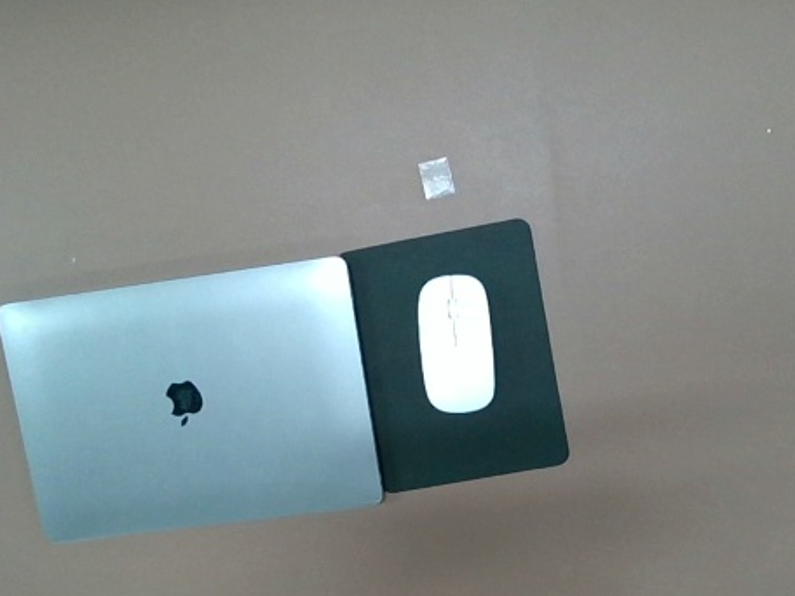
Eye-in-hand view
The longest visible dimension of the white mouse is 112 mm.
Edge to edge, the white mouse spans 59 mm.
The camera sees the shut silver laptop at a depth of 560 mm.
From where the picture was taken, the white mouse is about 556 mm away.
